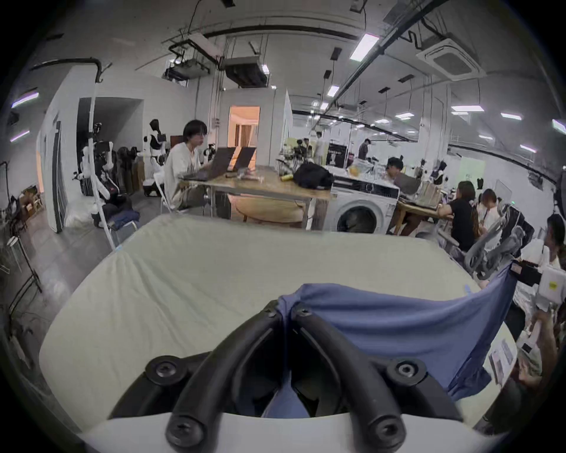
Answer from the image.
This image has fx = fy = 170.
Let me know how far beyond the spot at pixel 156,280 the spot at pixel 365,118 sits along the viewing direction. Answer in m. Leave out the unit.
5.48
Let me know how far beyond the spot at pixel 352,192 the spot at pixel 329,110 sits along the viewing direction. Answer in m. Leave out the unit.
4.79
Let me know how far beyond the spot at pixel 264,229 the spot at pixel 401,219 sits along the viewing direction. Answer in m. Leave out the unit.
0.36
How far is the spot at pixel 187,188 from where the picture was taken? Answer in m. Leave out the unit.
1.38
